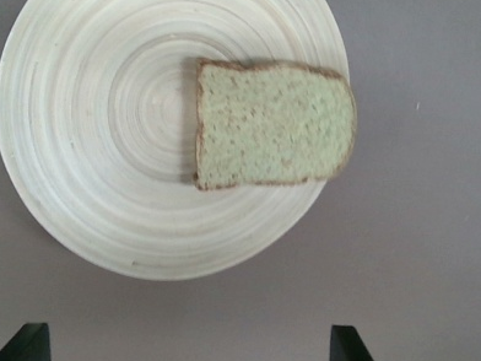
(1) A card covers exactly one half of the image, right or left. Which half must it be if the part of the plate at (93, 119) is showing?
Solution: right
(2) From the wrist camera's view, which side of the bread at (274, 124) faces toward the gripper: right or left?
Solution: left
